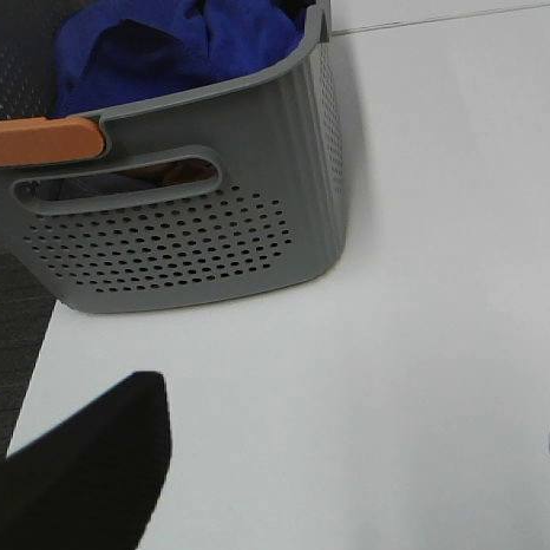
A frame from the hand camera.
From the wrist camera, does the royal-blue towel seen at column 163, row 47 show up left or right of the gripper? Left, judging by the image.
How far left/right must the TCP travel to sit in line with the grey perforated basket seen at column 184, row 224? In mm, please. My estimate is 110 millimeters left.
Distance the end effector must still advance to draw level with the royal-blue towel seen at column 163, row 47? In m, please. Still 0.407 meters.
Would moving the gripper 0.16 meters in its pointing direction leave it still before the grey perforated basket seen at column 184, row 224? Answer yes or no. yes
